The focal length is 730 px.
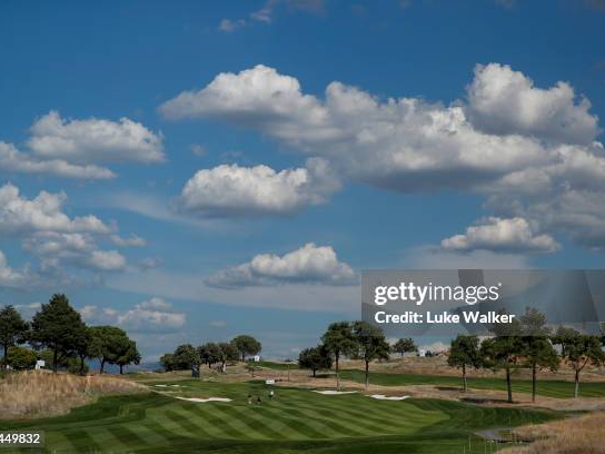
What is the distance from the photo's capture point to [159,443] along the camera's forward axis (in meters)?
53.4

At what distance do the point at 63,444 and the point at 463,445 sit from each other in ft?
91.2

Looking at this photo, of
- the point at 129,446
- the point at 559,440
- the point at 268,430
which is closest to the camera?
the point at 559,440

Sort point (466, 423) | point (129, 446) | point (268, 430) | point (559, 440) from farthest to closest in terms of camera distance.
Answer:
point (466, 423)
point (268, 430)
point (129, 446)
point (559, 440)

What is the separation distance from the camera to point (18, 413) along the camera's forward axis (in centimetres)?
6710

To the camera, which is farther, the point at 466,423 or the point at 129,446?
the point at 466,423

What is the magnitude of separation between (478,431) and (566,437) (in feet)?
71.8

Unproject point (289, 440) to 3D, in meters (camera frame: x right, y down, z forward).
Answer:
(-1.00, 16.58, 56.62)

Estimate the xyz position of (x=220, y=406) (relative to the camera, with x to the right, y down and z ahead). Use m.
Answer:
(-8.08, 17.78, 71.97)

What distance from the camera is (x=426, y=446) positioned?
48.7 m

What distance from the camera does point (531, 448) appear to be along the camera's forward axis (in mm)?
42319

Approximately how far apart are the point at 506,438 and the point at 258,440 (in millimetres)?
18877

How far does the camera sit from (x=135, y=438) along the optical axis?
54271mm

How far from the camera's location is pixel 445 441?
53404mm

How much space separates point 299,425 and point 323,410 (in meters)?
11.2

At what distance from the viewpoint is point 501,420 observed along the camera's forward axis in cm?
7725

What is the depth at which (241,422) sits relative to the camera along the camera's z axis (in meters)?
64.4

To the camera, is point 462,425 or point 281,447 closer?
point 281,447

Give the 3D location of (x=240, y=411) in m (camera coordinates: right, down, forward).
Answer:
(-5.91, 17.63, 69.67)

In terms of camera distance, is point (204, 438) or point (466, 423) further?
point (466, 423)

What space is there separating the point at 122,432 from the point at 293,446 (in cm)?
1495

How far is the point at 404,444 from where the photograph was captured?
163ft

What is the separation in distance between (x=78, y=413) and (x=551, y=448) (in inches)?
1784
